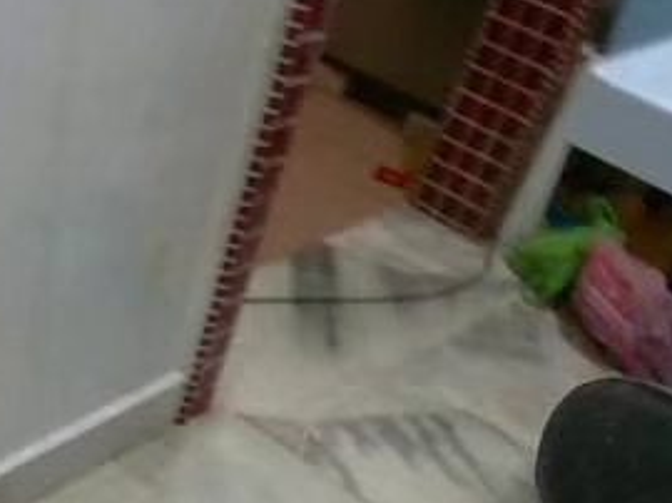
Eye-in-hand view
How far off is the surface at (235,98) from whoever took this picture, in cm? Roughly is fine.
Its depth is about 109 cm.

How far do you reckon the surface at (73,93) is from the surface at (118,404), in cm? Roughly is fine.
Roughly 45 cm in a straight line.

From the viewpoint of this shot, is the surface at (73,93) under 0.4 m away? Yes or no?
No.

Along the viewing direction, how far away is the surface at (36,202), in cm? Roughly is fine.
90 cm from the camera.

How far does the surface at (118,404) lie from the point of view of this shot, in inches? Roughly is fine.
It's roughly 47 in from the lens.

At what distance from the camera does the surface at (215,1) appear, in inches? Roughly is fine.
The surface at (215,1) sits about 39 in away.

